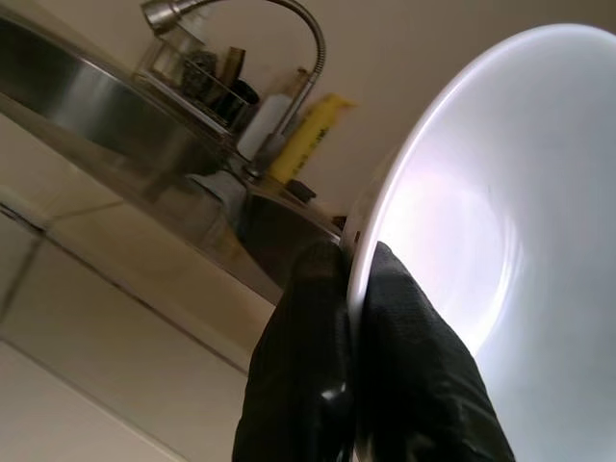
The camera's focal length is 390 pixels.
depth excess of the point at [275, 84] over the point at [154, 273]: 53.3cm
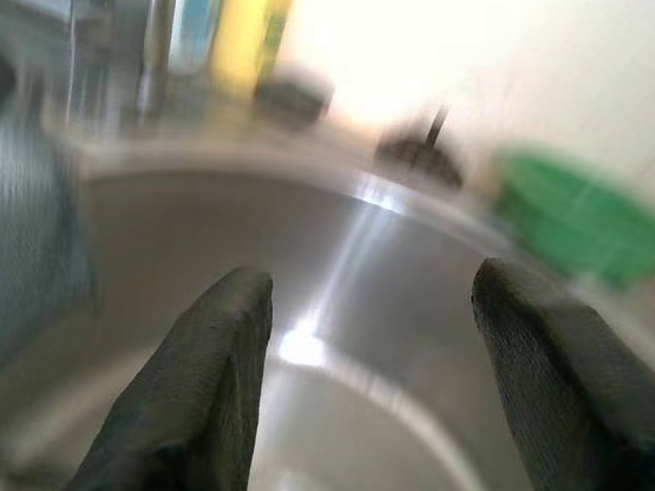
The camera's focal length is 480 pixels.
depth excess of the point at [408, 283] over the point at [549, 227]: 4.8cm
